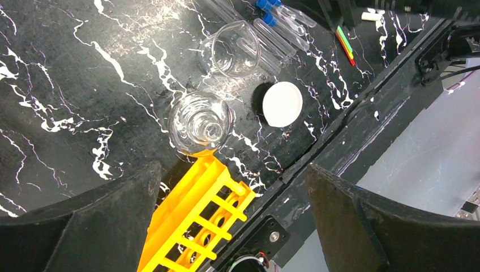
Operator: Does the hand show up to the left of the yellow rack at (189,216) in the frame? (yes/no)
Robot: No
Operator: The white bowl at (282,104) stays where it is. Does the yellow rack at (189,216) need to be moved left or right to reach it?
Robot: Right
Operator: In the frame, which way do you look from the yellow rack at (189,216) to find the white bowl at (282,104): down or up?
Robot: Up
